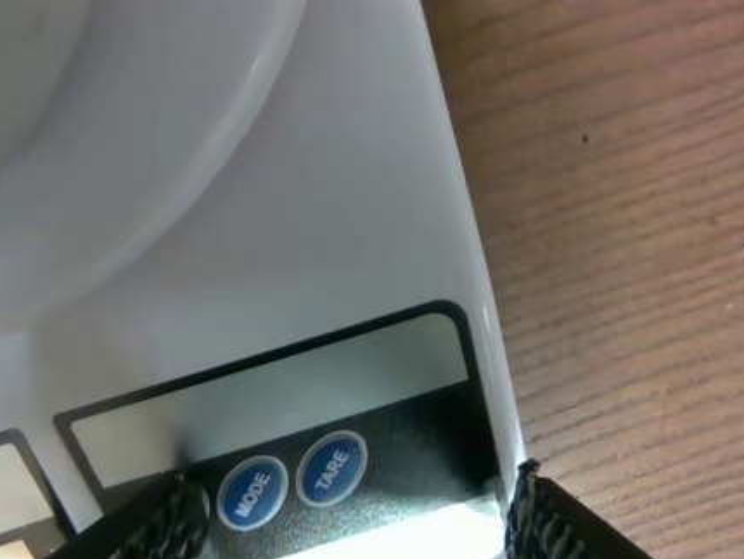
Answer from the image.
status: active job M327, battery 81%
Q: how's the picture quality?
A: it's a bit soft and blurry, with a bright glare near the bottom edge.
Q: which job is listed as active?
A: M327
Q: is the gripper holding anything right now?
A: no, there's nothing gripped between the fingers.
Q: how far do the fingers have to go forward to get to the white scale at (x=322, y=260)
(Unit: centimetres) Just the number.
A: 1.1
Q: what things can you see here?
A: white scale, wooden surface, dark gripper fingertips
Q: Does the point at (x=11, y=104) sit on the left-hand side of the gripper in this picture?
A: Yes
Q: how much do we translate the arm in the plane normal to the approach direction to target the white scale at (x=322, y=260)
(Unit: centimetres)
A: 0.5 to the left, then 4.1 up
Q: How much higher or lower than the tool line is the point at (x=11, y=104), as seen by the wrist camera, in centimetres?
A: 6.5 up
